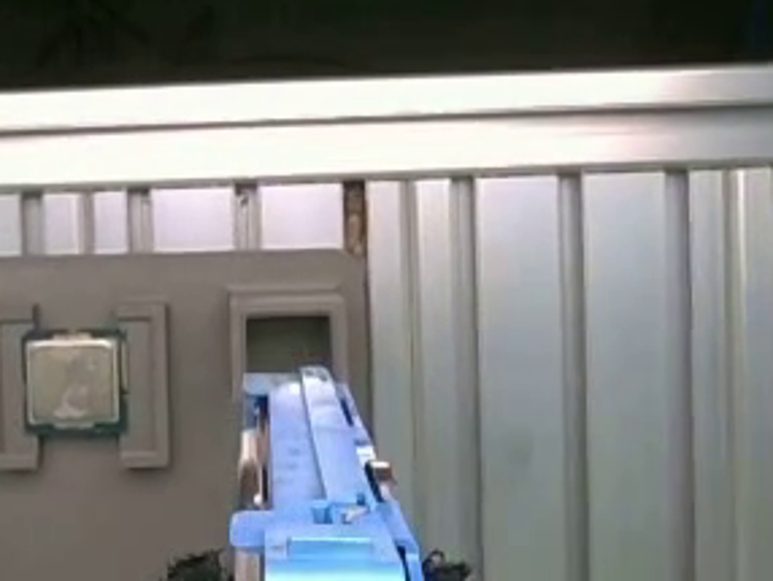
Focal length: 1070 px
Question: The square silver processor chip width?
Answer: 1.4 inches or so.

Question: What is the distance between the camera and the square silver processor chip?
Answer: 14.9 inches.

